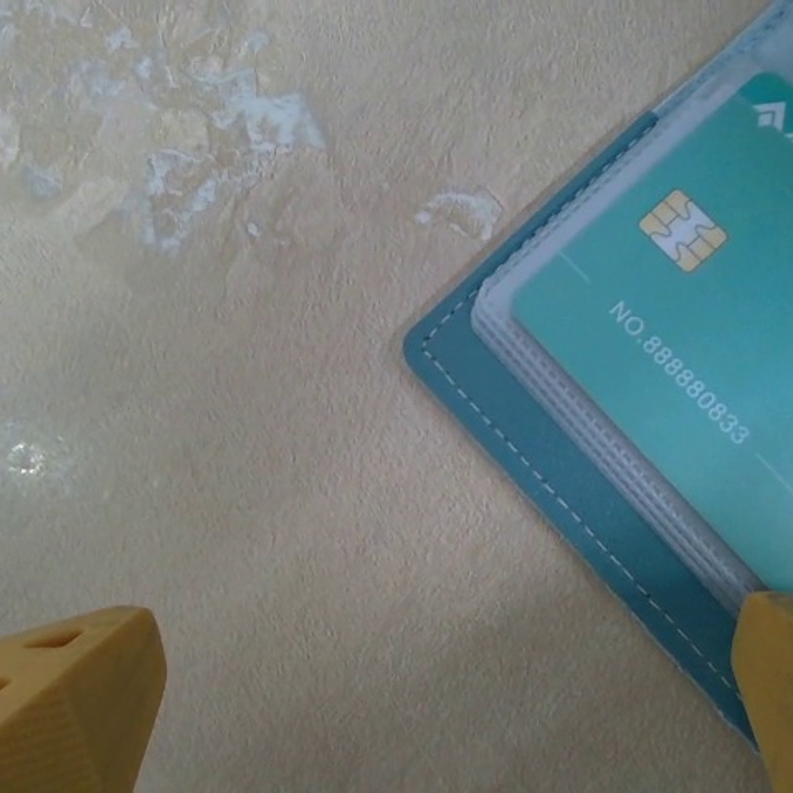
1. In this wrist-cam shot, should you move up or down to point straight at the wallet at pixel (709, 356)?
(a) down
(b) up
(b)
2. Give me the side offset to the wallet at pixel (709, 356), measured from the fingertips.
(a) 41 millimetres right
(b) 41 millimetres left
(a)
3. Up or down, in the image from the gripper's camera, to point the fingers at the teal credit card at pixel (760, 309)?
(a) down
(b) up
(b)
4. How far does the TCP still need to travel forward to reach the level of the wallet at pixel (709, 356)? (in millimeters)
22 millimetres.
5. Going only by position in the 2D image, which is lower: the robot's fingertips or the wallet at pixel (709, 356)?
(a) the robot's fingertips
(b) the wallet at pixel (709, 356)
(a)
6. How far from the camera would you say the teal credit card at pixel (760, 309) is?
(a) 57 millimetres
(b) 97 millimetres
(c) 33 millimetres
(b)
